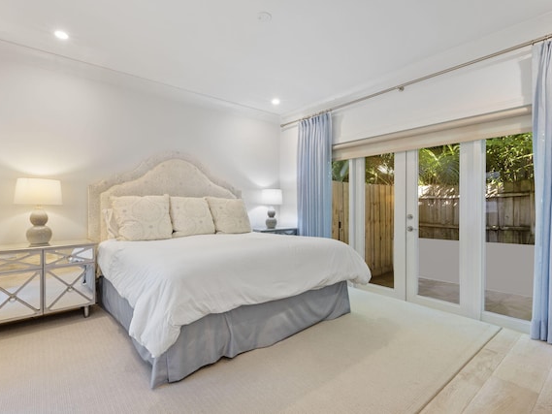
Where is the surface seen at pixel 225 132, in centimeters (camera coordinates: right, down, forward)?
(-75, -111, 450)

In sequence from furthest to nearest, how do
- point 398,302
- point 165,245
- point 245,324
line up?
point 398,302 > point 165,245 > point 245,324

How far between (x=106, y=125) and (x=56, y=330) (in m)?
2.17

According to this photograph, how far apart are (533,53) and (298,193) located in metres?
2.95

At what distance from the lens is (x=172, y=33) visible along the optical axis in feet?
8.64

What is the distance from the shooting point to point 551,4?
7.59 feet

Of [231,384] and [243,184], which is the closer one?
[231,384]

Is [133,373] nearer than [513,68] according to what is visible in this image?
Yes

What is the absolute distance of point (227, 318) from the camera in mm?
2094

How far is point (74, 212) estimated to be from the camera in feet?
10.6

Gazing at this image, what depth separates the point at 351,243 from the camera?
160 inches

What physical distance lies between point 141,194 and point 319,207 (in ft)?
7.57

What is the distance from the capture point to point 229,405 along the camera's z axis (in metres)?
1.62

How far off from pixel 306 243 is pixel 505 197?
1.89 m

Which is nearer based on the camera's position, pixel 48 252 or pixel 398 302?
pixel 48 252

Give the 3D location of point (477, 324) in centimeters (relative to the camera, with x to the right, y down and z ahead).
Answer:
(182, 106, 277)

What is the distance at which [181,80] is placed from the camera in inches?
141

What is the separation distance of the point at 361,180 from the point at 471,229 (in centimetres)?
141

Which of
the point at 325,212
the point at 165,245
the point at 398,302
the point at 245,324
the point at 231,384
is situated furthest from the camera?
the point at 325,212

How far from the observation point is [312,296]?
266cm

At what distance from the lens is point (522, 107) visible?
103 inches

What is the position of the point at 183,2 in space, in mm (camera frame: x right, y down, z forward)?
(-683, -1516, 2248)

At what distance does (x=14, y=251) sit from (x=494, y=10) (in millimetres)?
4272
